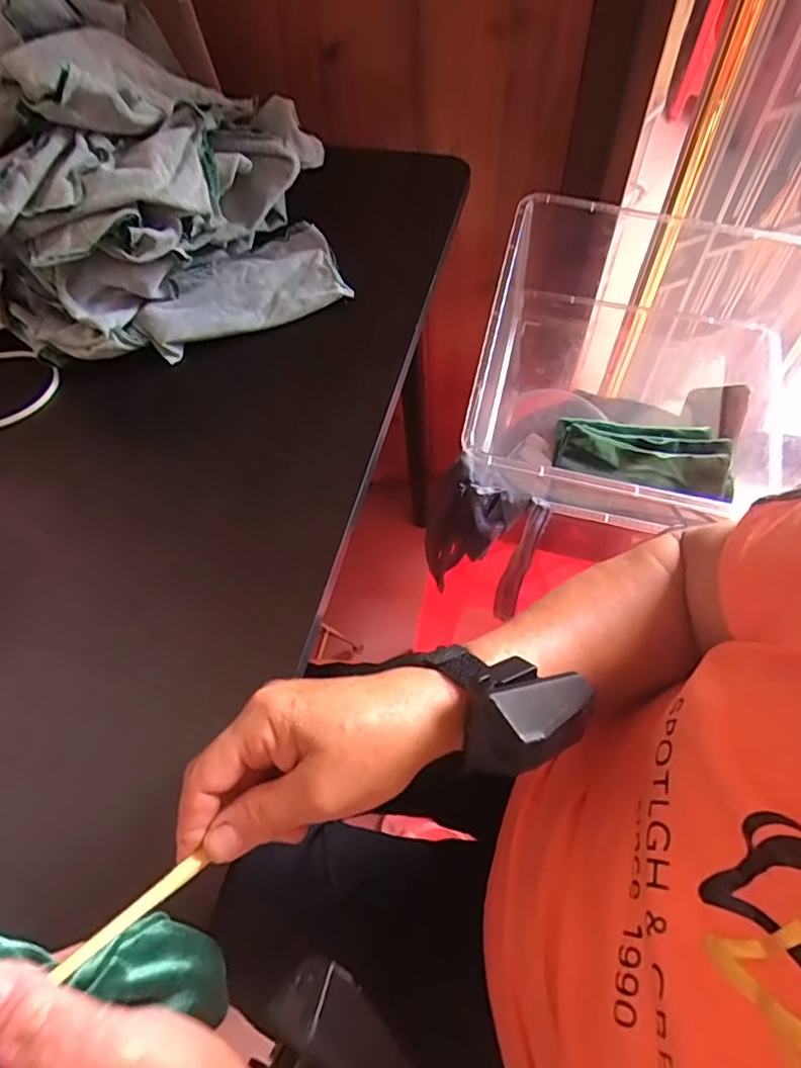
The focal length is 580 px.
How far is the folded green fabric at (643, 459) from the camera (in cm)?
61.1
